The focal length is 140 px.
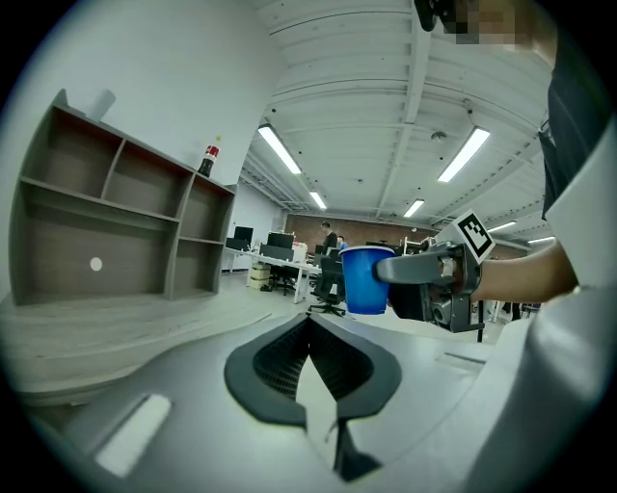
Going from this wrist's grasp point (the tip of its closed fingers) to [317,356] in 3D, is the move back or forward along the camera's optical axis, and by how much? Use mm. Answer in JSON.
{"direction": "back", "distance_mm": 21}

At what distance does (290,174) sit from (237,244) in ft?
7.138

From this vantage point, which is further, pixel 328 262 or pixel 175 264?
pixel 328 262

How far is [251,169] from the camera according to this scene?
353.5cm

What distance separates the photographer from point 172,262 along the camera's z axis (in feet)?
1.518

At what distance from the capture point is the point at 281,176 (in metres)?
3.668

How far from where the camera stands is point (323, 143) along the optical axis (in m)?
2.277

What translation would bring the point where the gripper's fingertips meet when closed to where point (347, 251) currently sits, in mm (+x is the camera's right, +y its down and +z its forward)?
(43, -42, 74)

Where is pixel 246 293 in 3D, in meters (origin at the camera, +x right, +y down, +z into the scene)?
(-1.194, 0.975, 2.625)

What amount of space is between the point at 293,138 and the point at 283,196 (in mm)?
2571

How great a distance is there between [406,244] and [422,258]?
5053mm

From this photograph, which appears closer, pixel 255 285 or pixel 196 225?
pixel 196 225

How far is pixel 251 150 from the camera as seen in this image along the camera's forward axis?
2588 mm

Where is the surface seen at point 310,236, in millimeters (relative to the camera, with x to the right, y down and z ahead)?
(107, -243, 5208)

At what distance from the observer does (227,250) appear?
11.039 ft

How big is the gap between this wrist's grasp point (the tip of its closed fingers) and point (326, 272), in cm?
207.1

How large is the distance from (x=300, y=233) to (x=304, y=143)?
329.6 cm

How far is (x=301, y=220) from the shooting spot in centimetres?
536.3

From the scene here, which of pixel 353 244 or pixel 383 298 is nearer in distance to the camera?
pixel 383 298

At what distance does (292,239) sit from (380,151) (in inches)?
91.10

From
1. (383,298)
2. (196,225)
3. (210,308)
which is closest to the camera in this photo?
(383,298)

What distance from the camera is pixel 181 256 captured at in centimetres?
59.7

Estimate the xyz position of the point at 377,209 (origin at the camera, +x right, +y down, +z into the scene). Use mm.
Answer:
(2165, -1054, 4236)

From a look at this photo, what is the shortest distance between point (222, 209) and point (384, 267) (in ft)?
2.783

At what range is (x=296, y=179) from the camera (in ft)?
12.324

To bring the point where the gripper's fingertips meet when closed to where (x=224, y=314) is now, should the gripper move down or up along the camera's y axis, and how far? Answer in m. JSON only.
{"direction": "down", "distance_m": 0.240}

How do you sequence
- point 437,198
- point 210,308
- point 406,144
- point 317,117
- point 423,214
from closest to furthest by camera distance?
point 210,308 < point 406,144 < point 317,117 < point 437,198 < point 423,214
